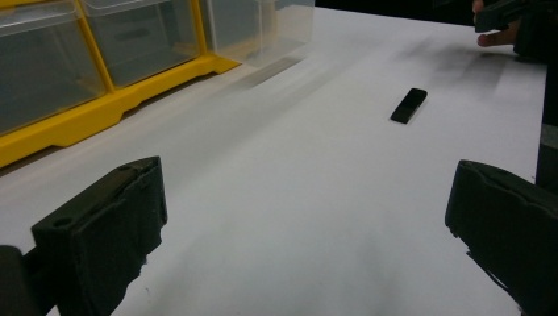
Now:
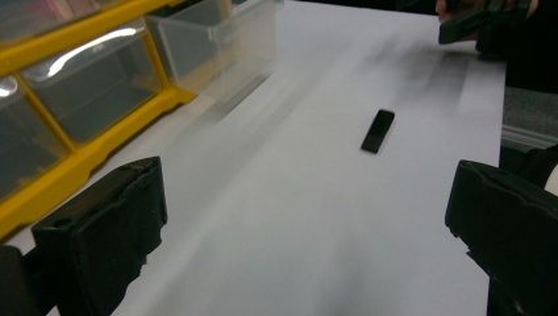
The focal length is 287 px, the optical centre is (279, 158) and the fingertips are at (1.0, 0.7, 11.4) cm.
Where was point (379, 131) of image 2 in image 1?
[410, 105]
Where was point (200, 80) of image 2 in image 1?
[238, 53]
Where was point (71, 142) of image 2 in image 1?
[111, 82]
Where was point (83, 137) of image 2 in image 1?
[123, 82]
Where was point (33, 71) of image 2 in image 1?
[91, 0]
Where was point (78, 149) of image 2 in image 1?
[116, 89]
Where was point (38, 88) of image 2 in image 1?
[92, 15]
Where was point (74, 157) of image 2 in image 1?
[111, 95]
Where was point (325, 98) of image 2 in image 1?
[356, 78]
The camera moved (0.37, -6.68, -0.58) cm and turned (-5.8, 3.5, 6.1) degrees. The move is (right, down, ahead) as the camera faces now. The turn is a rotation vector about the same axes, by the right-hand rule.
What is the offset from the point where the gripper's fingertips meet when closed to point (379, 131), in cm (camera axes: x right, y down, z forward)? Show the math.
In image 1: (410, 105)
Lens distortion: small
With the camera's turn undone = (410, 105) rotated by (5.8, -3.5, -6.1) degrees = (385, 63)
Parallax in y = 63 - 131 = -68 px
Pixels from centre = 63 - 158 = -95 px
Depth = (focal length × move down - pixels from centre × move ahead) / parallax = (287 × (-6.68) - (-95) × (-0.58)) / (-68) = (-1917.16 - 55.1) / (-68) = -1972.26 / (-68) = 29.0 cm
Right of the camera = (x - centre x) × depth / focal length = (379 - 279) × 29.0 / 287 = 10.1 cm
Down from the camera = (y - centre y) × depth / focal length = (131 - 158) × 29.0 / 287 = -2.7 cm
Offset = (right, down, depth) - fingertips = (10.1, -2.7, 29.0) - (1.0, 0.7, 11.4) = (9.1, -3.4, 17.6) cm
Between the fingers? no
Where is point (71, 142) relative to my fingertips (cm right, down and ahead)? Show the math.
In image 1: (111, 82)
Lens distortion: small
With the camera's turn undone = (111, 82) rotated by (5.8, -3.5, -6.1) degrees = (72, 67)
Parallax in y = 67 - 142 = -75 px
Pixels from centre = 67 - 158 = -91 px
Depth = (focal length × move down - pixels from centre × move ahead) / parallax = (287 × (-6.68) - (-91) × (-0.58)) / (-75) = (-1917.16 - 52.78) / (-75) = -1969.94 / (-75) = 26.3 cm
Right of the camera ≈ -19.2 cm
Down from the camera ≈ -1.4 cm
Offset = (right, down, depth) - fingertips = (-19.2, -1.4, 26.3) - (1.0, 0.7, 11.4) = (-20.2, -2.1, 14.9) cm
Between the fingers? no
